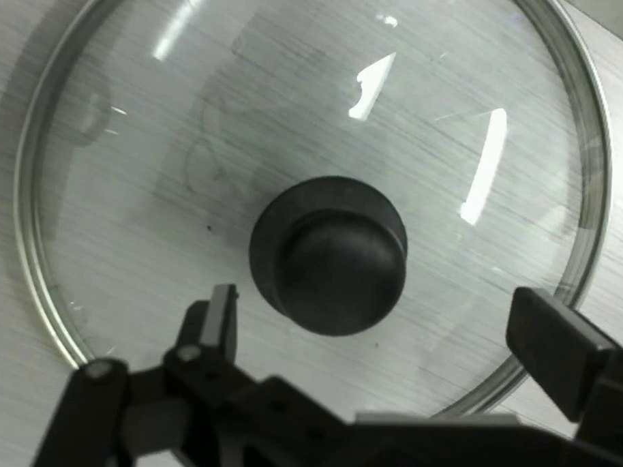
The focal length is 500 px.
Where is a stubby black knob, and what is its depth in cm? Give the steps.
Position in the image: (328, 234)
Edges: (328, 176), (328, 335)
Size in pixels = 335 − 176 = 159 px
Physical size ≈ 5.8 cm
Depth = focal length × physical size ÷ size in pixels = 500 × 5.8 ÷ 159 = 18.2 cm
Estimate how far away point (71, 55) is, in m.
0.20
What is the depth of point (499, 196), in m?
0.23
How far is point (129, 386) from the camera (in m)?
0.10
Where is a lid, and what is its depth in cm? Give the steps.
Position in the image: (213, 101)
Edges: (16, 208), (606, 208)
Size in pixels = 606 − 16 = 590 px
Physical size ≈ 26.2 cm
Depth = focal length × physical size ÷ size in pixels = 500 × 26.2 ÷ 590 = 22.2 cm
